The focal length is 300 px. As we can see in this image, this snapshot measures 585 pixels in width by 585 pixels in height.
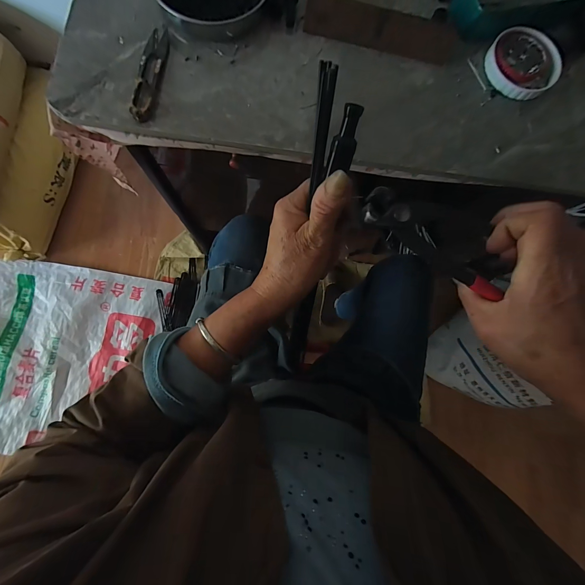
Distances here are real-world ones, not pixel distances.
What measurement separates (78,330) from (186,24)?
1.016 m

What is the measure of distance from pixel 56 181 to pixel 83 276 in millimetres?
331

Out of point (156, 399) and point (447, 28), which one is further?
point (447, 28)

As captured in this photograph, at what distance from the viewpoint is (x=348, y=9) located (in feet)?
1.171

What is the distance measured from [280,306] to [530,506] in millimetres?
1489

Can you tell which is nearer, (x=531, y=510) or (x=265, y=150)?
(x=265, y=150)

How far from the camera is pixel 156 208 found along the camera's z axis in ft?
3.641

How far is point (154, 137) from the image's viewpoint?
1.143ft

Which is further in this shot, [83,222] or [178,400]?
[83,222]

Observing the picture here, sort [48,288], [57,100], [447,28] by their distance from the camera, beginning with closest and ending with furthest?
1. [57,100]
2. [447,28]
3. [48,288]

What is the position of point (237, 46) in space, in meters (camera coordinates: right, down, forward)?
(-0.066, -0.297, 0.362)

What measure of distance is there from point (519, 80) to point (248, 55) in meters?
0.342

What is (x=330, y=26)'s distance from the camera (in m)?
0.367

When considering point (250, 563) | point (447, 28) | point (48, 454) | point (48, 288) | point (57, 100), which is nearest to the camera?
point (250, 563)

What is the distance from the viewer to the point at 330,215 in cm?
22.7

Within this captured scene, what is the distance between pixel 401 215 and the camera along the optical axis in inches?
8.31

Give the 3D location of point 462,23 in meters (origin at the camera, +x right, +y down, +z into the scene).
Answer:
(0.221, -0.350, 0.390)

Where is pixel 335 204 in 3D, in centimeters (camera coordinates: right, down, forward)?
(3.2, -6.5, 22.1)

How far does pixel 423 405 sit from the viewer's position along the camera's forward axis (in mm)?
1137

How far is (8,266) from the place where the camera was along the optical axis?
1.034m

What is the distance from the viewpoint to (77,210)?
3.613 feet

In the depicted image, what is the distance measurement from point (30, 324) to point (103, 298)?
0.830ft

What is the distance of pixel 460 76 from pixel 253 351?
465 millimetres
